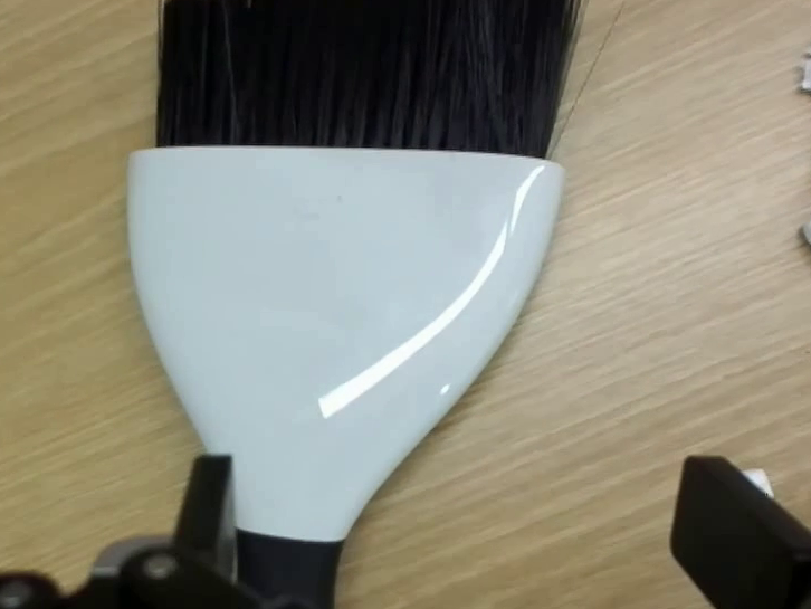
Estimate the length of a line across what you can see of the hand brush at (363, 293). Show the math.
True size: about 12.7 cm
Edges: (133, 270), (520, 309)
Size in the image = sqrt((520 - 133)^2 + (309 - 270)^2) = 389 px
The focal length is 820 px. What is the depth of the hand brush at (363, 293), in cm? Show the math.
Depth = focal length * true size / size in the image = 820 * 12.7 / 389 = 26.8 cm
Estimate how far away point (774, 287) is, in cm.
25.5
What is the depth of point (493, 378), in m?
0.274
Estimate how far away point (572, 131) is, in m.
0.273
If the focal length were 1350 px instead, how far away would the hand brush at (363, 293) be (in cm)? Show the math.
Depth = focal length * true size / size in the image = 1350 * 12.7 / 389 = 44.1 cm
